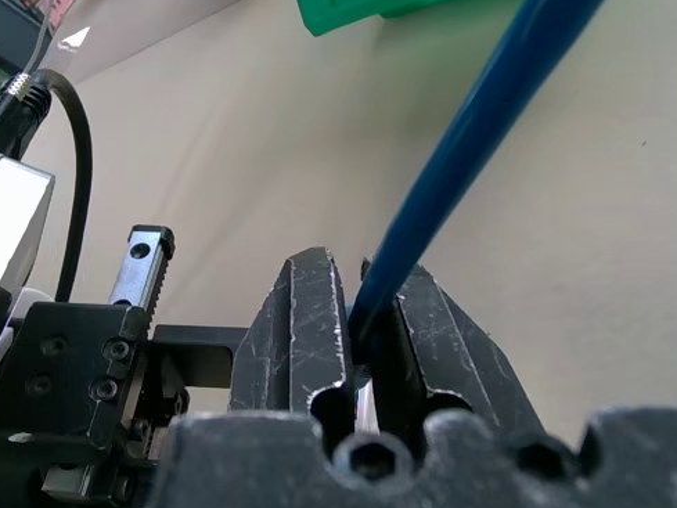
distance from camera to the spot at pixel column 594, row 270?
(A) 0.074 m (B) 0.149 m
(B) 0.149 m
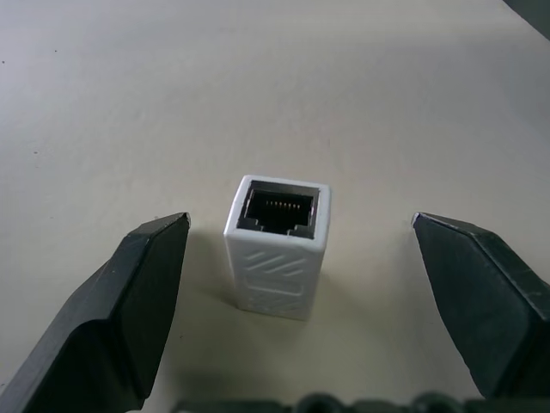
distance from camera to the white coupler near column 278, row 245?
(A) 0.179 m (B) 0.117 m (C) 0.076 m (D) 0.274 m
(C) 0.076 m
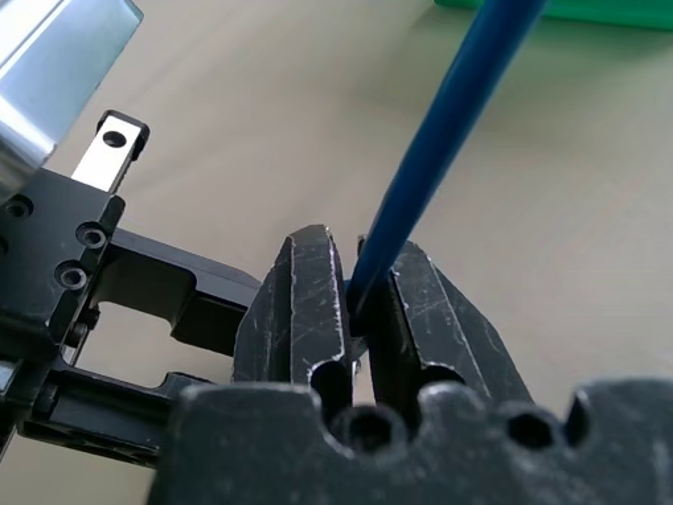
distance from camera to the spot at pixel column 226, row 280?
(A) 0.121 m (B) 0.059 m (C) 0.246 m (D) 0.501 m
(A) 0.121 m
